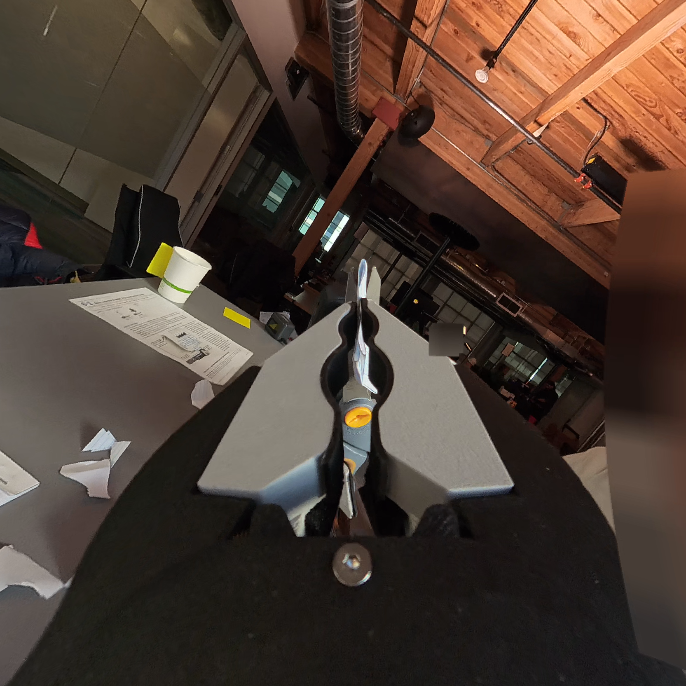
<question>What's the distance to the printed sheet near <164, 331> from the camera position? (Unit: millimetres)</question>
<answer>Approximately 667 mm.</answer>
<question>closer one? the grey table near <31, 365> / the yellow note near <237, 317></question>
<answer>The grey table.</answer>
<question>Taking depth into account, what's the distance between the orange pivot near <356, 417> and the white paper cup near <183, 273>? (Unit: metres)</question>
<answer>Best guess: 0.72 m.</answer>
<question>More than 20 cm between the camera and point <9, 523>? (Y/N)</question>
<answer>Y</answer>
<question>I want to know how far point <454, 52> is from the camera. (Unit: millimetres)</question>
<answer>Close to 2954 mm.</answer>
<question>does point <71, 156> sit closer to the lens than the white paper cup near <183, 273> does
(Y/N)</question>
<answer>N</answer>
